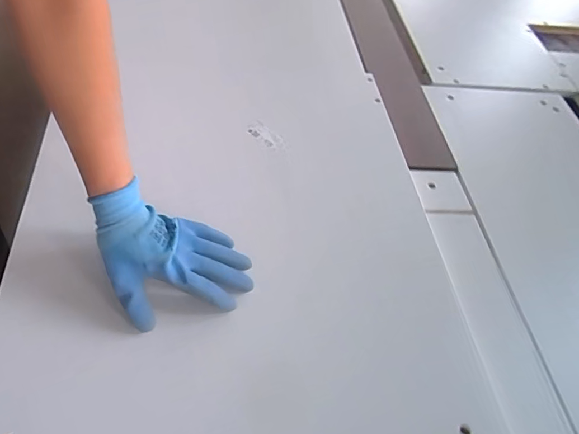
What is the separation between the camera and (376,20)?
1.073 m

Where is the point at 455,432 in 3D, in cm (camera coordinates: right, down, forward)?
(17.4, 23.6, 46.9)

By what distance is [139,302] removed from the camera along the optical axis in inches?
16.61

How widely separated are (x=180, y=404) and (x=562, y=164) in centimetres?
85.4

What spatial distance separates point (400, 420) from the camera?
51.8cm

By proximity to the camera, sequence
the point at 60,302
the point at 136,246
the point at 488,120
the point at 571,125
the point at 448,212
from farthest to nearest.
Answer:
the point at 488,120 → the point at 571,125 → the point at 448,212 → the point at 60,302 → the point at 136,246

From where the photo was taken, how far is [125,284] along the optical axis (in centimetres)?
41.4

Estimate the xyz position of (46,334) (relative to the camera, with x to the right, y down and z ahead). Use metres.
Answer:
(-0.283, 0.137, 0.431)

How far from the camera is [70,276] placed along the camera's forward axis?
470 mm

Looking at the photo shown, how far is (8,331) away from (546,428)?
23.98 inches

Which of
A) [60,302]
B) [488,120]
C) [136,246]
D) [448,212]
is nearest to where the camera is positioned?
[136,246]

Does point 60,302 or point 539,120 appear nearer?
point 60,302

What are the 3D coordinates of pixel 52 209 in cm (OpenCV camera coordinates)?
(-31.5, -1.0, 50.4)

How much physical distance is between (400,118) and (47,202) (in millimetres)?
687

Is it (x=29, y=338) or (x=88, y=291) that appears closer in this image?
(x=29, y=338)

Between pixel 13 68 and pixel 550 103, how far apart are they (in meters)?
1.056

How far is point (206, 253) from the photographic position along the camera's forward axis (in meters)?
0.472

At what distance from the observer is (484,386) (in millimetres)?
504

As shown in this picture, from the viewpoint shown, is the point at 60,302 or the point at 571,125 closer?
the point at 60,302

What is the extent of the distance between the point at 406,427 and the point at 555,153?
0.664 meters

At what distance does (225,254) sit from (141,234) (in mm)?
110

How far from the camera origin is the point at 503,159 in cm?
102.2

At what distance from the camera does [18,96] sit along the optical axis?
75.5cm
